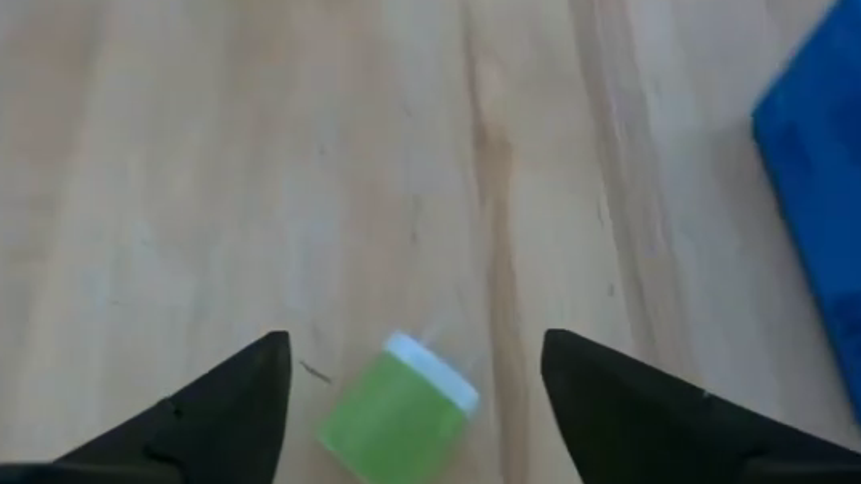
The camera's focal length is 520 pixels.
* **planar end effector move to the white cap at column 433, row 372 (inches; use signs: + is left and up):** (-0.3, -0.6)
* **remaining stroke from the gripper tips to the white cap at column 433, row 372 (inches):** 0.6
